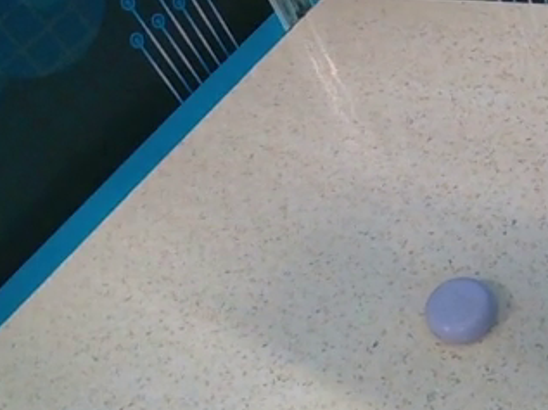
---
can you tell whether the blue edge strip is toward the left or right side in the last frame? left
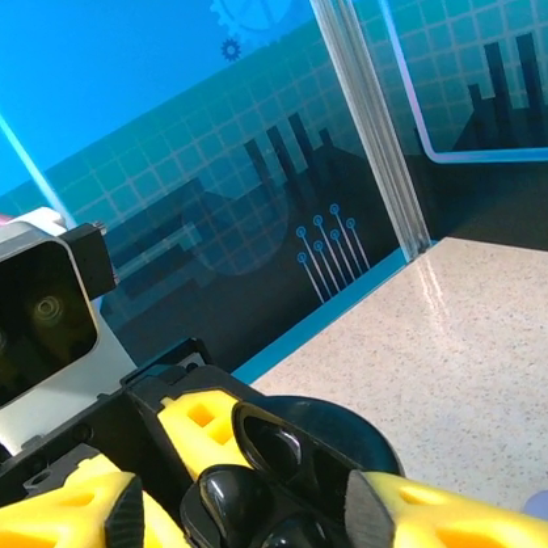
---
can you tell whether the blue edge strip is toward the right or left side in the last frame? right
